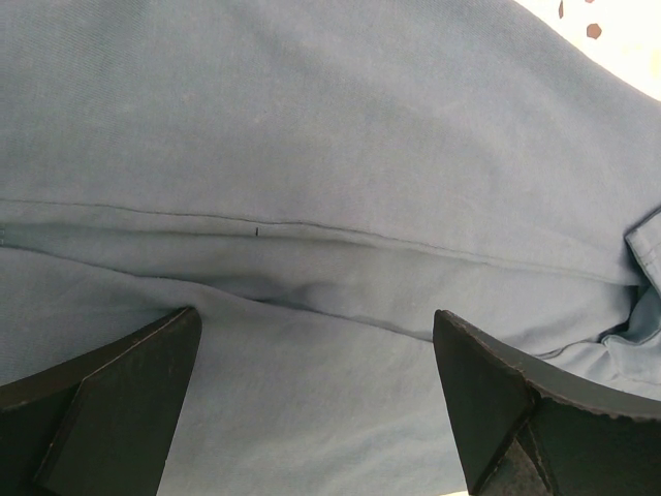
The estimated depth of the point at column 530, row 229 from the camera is 230 mm.
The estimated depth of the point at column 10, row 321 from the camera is 125 mm.
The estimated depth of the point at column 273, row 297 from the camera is 165 mm.
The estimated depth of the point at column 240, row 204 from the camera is 150 mm.
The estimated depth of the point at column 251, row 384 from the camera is 169 mm.
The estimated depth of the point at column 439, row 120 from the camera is 184 mm.
